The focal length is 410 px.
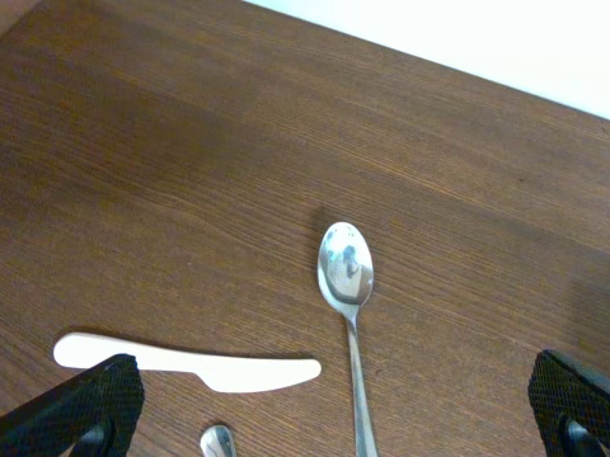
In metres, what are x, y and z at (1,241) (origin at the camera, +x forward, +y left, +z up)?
(0.331, 0.229, -0.010)

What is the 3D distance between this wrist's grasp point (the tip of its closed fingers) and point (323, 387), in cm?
19.6

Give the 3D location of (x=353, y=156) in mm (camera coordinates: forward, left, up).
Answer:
(359, -44, 63)

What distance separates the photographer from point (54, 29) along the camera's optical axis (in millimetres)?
437

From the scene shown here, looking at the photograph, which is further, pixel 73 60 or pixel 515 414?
pixel 73 60

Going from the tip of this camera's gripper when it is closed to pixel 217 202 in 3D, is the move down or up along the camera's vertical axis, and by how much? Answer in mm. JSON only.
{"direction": "up", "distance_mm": 55}

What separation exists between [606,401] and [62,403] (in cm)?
9.3

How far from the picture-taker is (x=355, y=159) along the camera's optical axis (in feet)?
1.175

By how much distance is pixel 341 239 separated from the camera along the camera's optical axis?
29.7 centimetres

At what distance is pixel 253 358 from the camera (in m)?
0.287

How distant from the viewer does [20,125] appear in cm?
38.2

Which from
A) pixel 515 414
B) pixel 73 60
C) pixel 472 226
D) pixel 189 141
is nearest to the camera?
pixel 515 414

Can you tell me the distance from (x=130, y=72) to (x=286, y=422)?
34.5 centimetres

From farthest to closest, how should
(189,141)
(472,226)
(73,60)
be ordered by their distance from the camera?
1. (73,60)
2. (189,141)
3. (472,226)

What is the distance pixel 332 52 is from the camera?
416 mm

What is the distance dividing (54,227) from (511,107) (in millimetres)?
412

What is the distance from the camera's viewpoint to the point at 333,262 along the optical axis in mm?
296

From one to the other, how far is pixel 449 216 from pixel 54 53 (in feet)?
1.332

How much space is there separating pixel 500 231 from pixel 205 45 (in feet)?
1.098

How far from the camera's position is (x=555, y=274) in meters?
0.306

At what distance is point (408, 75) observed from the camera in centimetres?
40.1

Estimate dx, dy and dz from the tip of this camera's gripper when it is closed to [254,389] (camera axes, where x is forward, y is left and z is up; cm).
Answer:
(18.2, 4.0, -7.3)

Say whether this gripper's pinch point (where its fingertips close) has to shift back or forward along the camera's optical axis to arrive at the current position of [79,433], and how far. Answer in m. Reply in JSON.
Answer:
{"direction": "back", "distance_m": 0.018}

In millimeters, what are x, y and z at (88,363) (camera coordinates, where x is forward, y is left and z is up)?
(285, 143, -90)

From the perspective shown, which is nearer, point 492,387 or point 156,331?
point 492,387

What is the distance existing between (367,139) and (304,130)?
58mm

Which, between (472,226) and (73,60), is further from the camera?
(73,60)
